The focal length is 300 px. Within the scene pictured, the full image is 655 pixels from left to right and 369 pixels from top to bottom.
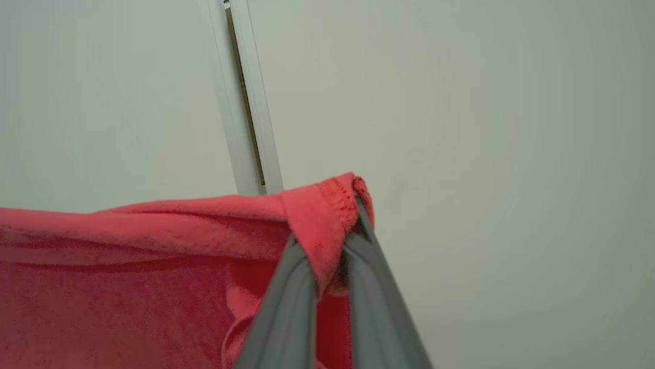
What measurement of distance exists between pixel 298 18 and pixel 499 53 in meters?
0.296

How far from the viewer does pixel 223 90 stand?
19.53 inches

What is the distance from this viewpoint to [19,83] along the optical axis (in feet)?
1.894

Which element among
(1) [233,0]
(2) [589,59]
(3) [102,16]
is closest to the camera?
(2) [589,59]

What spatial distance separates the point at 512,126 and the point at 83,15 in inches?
29.98

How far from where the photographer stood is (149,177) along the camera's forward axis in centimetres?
53.9

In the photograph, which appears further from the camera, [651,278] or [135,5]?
[135,5]

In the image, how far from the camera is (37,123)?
57.7 cm

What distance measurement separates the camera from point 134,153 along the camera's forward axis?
1.771ft

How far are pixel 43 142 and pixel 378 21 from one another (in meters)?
0.675

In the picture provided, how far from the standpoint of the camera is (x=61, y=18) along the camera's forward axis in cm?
54.6

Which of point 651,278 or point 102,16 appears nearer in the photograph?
point 651,278

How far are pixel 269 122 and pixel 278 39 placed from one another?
0.430 ft

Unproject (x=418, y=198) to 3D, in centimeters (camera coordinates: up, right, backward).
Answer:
(-2.1, 13.3, -44.5)

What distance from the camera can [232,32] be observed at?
1.626 ft

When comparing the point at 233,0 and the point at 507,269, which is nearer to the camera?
the point at 507,269

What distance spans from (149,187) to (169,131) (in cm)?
11.1

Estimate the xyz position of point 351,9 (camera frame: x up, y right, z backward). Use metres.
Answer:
(0.262, 0.036, -0.444)

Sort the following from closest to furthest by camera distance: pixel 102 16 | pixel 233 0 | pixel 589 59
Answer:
pixel 589 59 < pixel 233 0 < pixel 102 16

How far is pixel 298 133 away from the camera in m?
0.474

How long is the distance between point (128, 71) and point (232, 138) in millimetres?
241

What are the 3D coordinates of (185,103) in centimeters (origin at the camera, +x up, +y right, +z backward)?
(14.0, -24.3, -51.2)

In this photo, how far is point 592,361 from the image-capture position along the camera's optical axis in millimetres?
416
